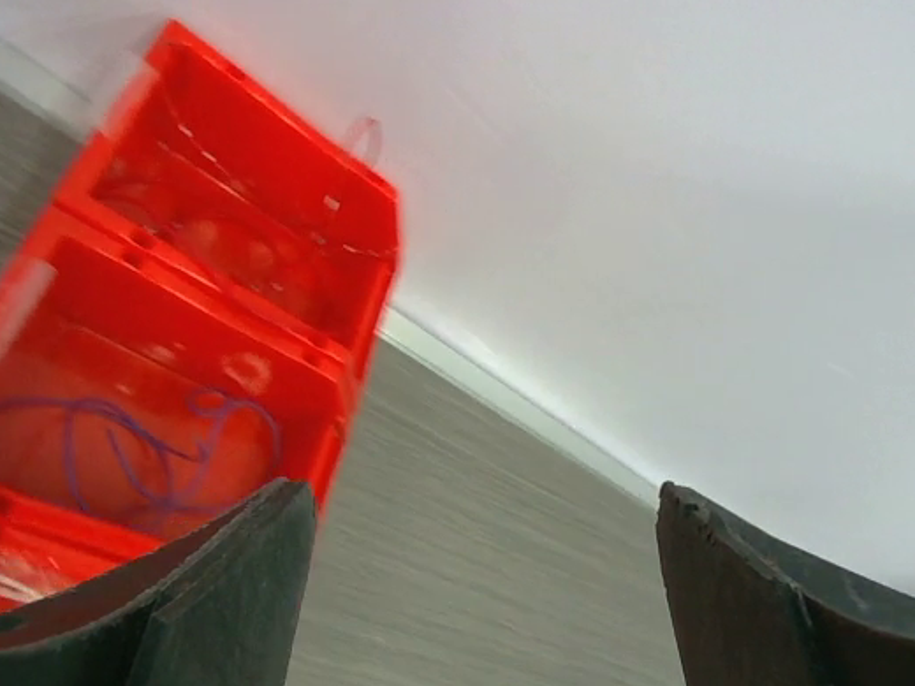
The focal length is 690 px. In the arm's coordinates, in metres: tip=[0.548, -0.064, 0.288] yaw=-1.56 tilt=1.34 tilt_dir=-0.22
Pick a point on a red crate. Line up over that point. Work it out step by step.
Red crate: pixel (203, 173)
Where the gripper would land: (104, 596)
Error right in the picture ≈ 0.004 m
Error up in the picture ≈ 0.238 m
Picture right, in the arm's axes = (cos(yaw), sin(yaw)) = (cos(-1.56), sin(-1.56)) = (0.011, -1.000)
Picture up, in the arm's axes = (-sin(yaw), cos(yaw)) = (1.000, 0.011)
Move = error right × picture right + error up × picture up = 0.004 × (0.011, -1.000) + 0.238 × (1.000, 0.011) = (0.238, -0.001) m
Target = tip + move = (0.548, -0.064) + (0.238, -0.001) = (0.786, -0.065) m
Length of the move = √(0.238² + (-0.001)²) = 0.238 m
Lined up to begin with (within 0.02 m)? 0.238 ≥ 0.02, so no
